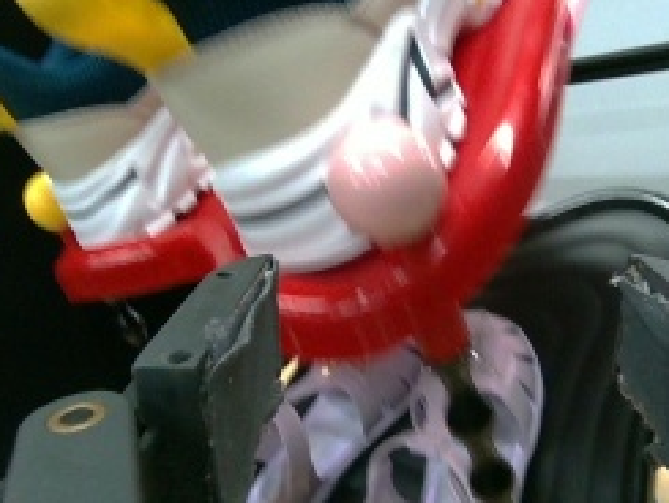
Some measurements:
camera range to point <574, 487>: 28.8 centimeters
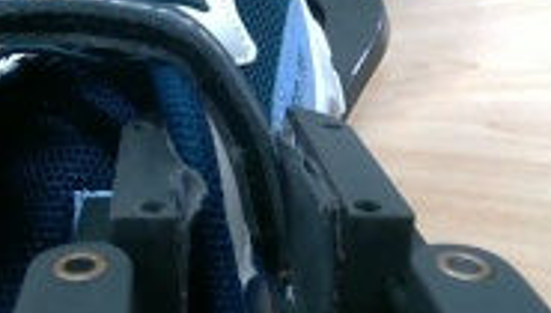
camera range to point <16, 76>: 12.5 centimeters
